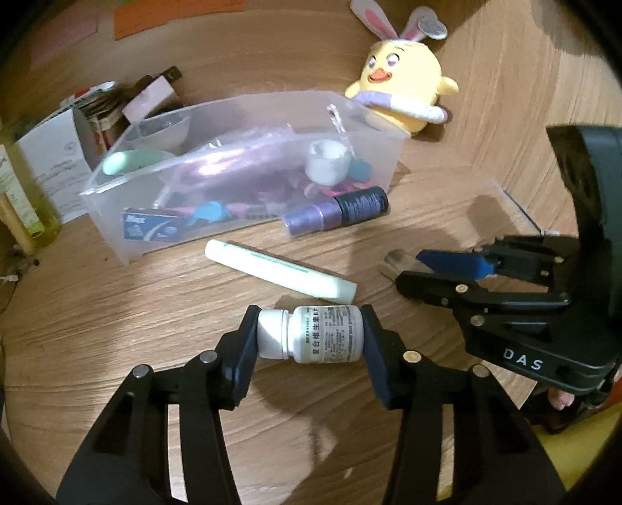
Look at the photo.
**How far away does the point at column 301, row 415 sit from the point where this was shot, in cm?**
Approx. 10.4 cm.

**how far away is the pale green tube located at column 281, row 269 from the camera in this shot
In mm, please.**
Approx. 148 mm.

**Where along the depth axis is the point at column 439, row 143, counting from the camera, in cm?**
Approx. 36.2 cm.

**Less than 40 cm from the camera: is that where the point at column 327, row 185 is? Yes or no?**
Yes.

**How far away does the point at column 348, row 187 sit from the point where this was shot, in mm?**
Approx. 200 mm.

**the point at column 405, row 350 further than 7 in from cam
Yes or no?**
No.

